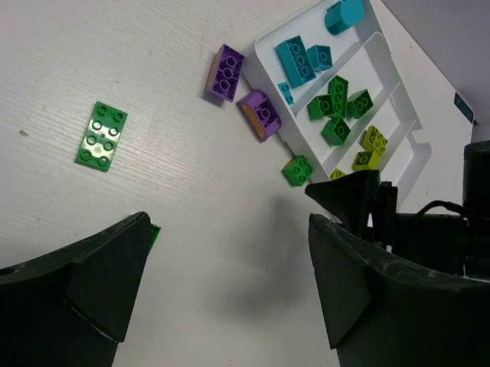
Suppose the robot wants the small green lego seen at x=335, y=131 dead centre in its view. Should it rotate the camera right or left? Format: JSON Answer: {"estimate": "right"}
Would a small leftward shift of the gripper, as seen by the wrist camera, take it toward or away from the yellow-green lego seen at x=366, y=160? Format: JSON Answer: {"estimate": "away from"}
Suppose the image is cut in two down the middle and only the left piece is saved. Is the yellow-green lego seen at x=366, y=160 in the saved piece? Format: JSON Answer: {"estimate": "no"}
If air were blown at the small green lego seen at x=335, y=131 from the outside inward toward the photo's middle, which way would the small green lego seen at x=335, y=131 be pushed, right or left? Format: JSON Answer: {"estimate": "left"}
